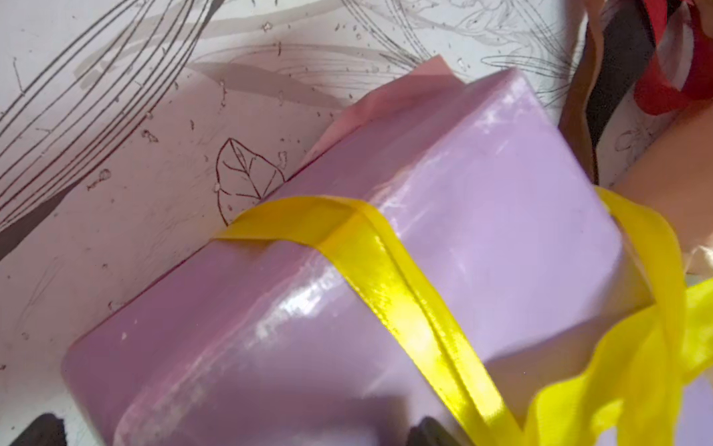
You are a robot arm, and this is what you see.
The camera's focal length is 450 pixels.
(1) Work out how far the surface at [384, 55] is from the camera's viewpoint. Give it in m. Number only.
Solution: 0.206
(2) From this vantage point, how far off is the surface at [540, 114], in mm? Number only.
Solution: 132
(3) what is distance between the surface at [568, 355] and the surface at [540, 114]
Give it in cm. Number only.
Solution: 5.6
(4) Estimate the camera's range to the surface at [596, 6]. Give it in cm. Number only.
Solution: 26.7
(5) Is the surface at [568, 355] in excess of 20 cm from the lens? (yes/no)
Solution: No
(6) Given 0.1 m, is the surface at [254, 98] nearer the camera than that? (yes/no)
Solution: No
